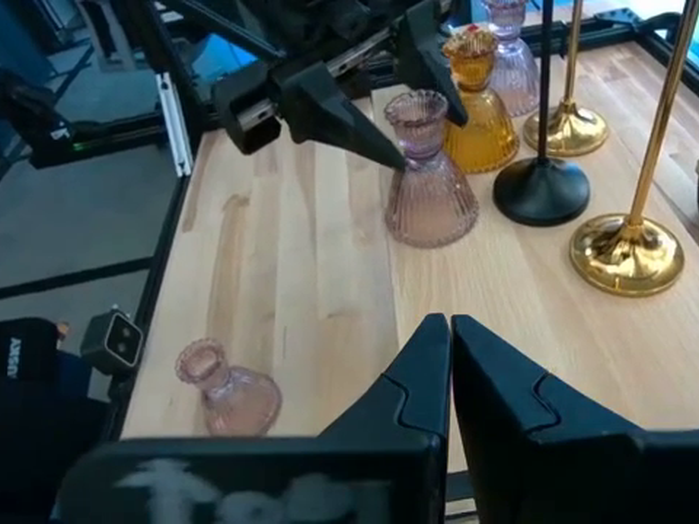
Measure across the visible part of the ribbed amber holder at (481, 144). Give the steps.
True size: about 10.2 cm
Opposite edges: (456, 34), (487, 170)
Apparent size = sqrt((487 - 456)^2 + (170 - 34)^2) = 139 px
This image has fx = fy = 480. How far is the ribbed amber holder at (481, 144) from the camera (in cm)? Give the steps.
Distance from the camera = focal length * true size / apparent size = 480 * 10.2 / 139 = 35.2 cm
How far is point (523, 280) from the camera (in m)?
0.299
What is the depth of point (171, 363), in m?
0.475
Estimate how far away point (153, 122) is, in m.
0.778
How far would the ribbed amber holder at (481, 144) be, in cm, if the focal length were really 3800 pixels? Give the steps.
Distance from the camera = focal length * true size / apparent size = 3800 * 10.2 / 139 = 278.8 cm
